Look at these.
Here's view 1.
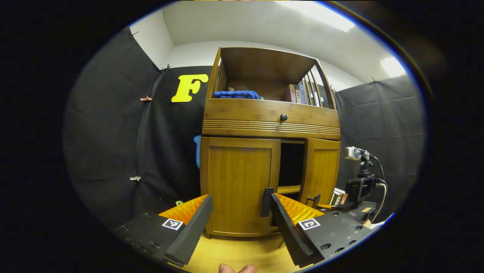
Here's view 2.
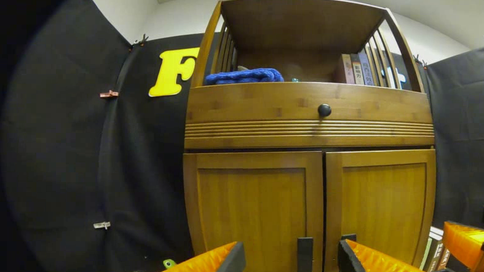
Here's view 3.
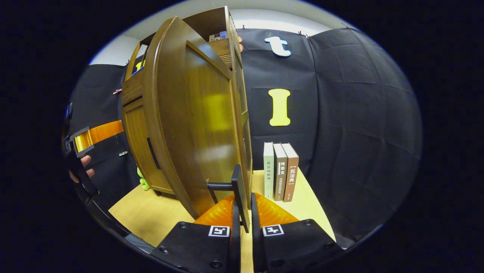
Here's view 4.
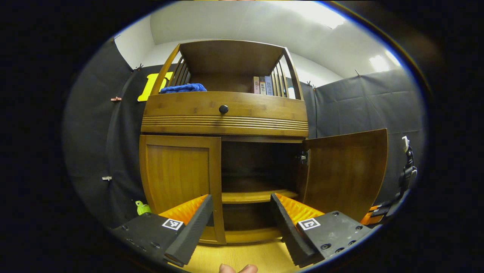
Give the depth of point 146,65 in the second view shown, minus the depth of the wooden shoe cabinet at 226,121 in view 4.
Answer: 61.5 centimeters
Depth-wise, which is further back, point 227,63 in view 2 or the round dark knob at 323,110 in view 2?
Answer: point 227,63 in view 2
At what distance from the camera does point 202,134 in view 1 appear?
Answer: 40.8 centimeters
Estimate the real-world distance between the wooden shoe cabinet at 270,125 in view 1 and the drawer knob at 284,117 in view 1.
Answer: 5.7 centimeters
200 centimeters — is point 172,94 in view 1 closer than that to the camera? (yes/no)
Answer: yes
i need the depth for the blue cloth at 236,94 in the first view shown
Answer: 47.3 centimeters
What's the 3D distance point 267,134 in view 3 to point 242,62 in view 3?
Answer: 65.7 centimeters
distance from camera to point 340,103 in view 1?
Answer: 103.0 centimeters
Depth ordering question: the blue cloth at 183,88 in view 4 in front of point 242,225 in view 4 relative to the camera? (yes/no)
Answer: yes
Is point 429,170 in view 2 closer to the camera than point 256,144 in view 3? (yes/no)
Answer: yes
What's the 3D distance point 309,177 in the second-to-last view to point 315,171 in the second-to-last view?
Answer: 12.4 centimeters
